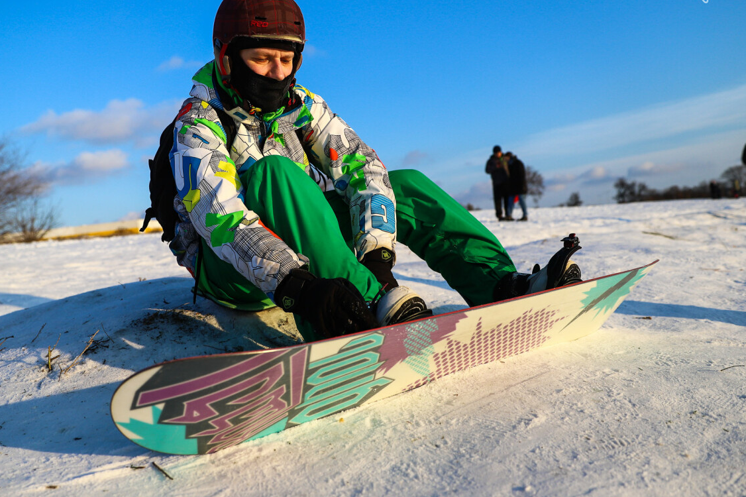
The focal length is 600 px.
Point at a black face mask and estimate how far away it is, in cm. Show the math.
Pixel: (259, 86)
Edges: (228, 59), (287, 101)
Size in pixels = √((287 - 228)² + (101 - 59)²) = 72 px
Real size ≈ 20.0 cm
Distance from the camera = focal length × real size / size in pixels = 600 × 20.0 / 72 = 166.7 cm
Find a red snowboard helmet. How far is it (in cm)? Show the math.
Pixel: (257, 20)
Edges: (214, 28), (301, 12)
Size in pixels = √((301 - 214)² + (28 - 12)²) = 88 px
Real size ≈ 23.7 cm
Distance from the camera = focal length × real size / size in pixels = 600 × 23.7 / 88 = 161.6 cm
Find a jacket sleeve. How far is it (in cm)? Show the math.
Pixel: (224, 200)
Edges: (177, 116), (272, 297)
Size in pixels = √((272 - 177)² + (297 - 116)²) = 204 px
Real size ≈ 49.5 cm
Distance from the camera = focal length × real size / size in pixels = 600 × 49.5 / 204 = 145.6 cm
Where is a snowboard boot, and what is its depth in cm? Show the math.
Pixel: (544, 275)
Edges: (493, 298), (581, 247)
Size in pixels = √((581 - 493)² + (298 - 247)²) = 102 px
Real size ≈ 25.9 cm
Distance from the camera = focal length × real size / size in pixels = 600 × 25.9 / 102 = 152.4 cm
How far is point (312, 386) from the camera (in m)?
1.23
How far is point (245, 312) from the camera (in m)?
1.95
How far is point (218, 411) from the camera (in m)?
1.16
